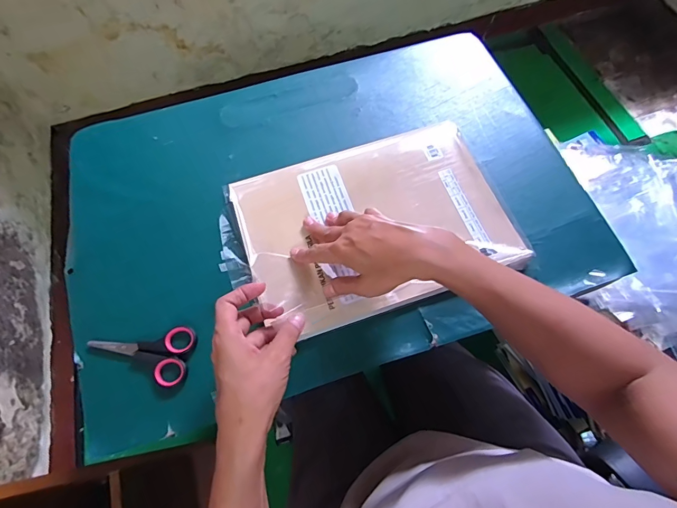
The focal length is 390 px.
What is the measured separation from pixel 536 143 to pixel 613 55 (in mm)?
1392

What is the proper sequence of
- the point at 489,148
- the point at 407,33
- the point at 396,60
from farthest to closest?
the point at 407,33
the point at 396,60
the point at 489,148

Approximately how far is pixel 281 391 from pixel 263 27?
4.138 feet

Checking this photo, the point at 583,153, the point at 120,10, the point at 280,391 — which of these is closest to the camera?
the point at 280,391

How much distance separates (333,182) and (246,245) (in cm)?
13.1

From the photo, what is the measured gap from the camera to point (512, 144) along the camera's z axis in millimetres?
499

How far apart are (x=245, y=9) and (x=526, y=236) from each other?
114.1 cm

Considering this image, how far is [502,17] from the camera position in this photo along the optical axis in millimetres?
1492

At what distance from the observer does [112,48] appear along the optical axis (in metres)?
1.138

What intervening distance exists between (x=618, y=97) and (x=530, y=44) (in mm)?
381

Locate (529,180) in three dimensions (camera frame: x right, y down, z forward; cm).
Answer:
(23.2, -8.9, 46.9)

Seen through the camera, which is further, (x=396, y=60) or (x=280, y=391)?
(x=396, y=60)

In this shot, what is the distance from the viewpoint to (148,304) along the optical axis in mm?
431

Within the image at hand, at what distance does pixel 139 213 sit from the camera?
466mm

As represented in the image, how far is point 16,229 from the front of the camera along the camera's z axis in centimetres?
100.0

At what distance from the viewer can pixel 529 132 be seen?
0.510 m

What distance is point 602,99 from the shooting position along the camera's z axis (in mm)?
1412

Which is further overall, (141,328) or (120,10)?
(120,10)

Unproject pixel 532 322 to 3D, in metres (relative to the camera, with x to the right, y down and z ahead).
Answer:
(0.159, 0.056, 0.316)

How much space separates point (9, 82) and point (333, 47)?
3.268 ft

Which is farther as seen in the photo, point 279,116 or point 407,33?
point 407,33

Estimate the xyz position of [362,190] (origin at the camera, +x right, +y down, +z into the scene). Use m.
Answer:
(0.029, -0.078, 0.472)

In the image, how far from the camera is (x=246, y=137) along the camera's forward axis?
20.39 inches
